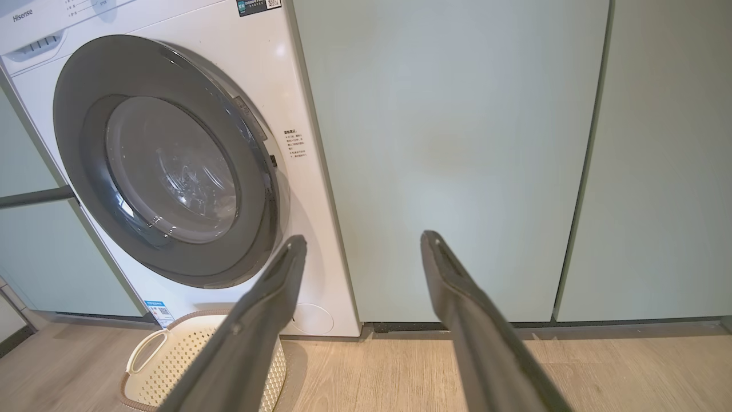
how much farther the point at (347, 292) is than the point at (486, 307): 53.5 cm
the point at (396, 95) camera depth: 41.2 cm
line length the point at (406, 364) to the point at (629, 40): 68.9 cm
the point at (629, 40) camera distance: 33.9 cm
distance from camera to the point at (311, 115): 45.1 cm
